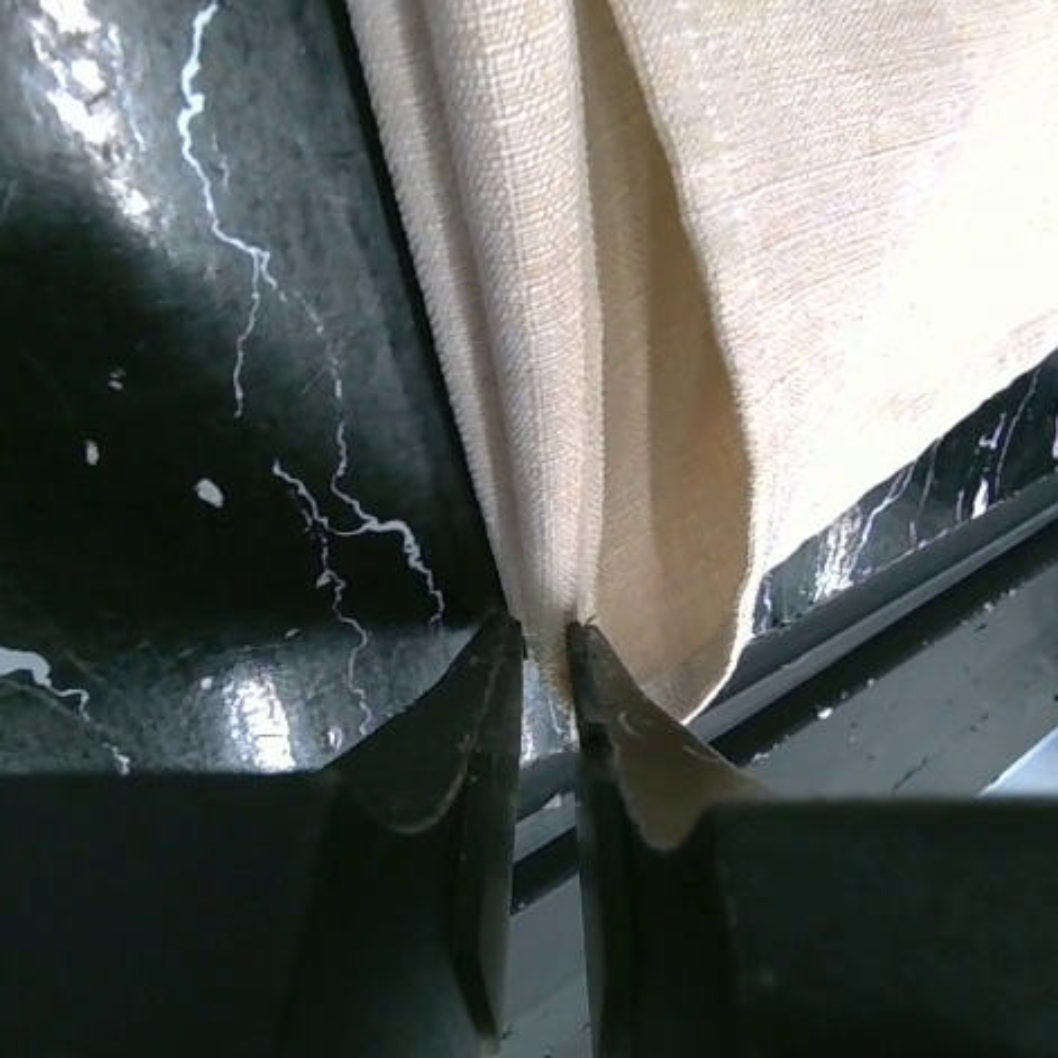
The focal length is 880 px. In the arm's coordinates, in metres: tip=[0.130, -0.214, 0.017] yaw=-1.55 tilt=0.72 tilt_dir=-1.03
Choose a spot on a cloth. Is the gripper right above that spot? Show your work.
Cloth: at (744, 232)
Going straight down, the gripper lands at: (544, 637)
Gap right in the image ≈ 0.042 m
Gap up in the image ≈ 0.061 m
Image right, in the arm's axes = (cos(yaw), sin(yaw)) = (cos(-1.55), sin(-1.55)) = (0.021, -1.000)
Image up, in the arm's axes = (-sin(yaw), cos(yaw)) = (1.000, 0.021)
Move = gap right × image right + gap up × image up = 0.042 × (0.021, -1.000) + 0.061 × (1.000, 0.021) = (0.062, -0.041) m
Goal = tip + move = (0.130, -0.214) + (0.062, -0.041) = (0.192, -0.255) m
Length of the move = √(0.062² + (-0.041)²) = 0.074 m
Lined up (within 0.02 m)? 0.074 ≥ 0.02, so no
